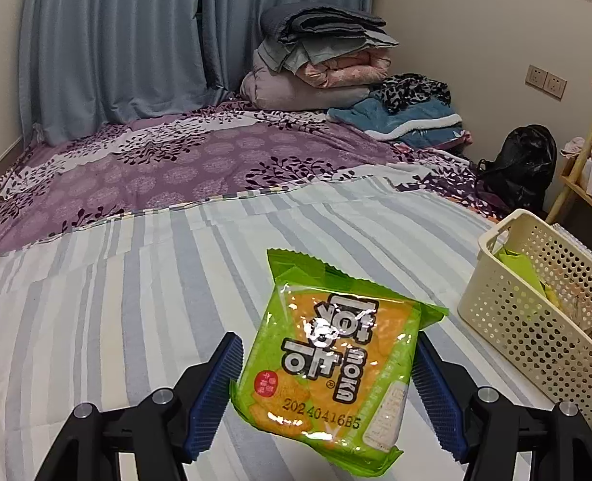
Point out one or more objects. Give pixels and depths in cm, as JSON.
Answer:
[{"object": "cream perforated basket", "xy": [538, 331], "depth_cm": 22.0}, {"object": "green snack packet", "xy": [333, 365], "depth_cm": 9.1}, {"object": "black bag", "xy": [519, 168], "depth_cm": 74.1}, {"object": "striped sheet", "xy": [109, 331], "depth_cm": 28.7}, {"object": "purple floral cover", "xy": [181, 158], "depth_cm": 84.8}]

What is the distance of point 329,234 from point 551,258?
35.5cm

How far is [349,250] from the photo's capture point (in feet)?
1.378

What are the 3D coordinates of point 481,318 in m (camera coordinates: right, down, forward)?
(0.214, 0.088, 0.285)

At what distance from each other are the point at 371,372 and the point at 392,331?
17 millimetres

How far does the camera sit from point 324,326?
0.099m

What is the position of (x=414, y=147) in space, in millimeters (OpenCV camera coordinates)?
(464, -381, 1078)

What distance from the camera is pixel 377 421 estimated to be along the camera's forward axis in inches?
3.09

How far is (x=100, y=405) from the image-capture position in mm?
211

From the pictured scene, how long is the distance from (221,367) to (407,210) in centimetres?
52.6

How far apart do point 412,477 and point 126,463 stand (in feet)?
0.811

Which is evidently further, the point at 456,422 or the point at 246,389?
the point at 246,389

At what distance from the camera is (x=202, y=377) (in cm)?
8.4

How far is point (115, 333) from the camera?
0.940 ft

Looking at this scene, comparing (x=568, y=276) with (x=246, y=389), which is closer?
(x=246, y=389)

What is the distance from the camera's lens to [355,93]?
1.257 m

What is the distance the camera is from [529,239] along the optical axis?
35.1cm

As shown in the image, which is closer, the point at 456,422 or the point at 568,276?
the point at 456,422
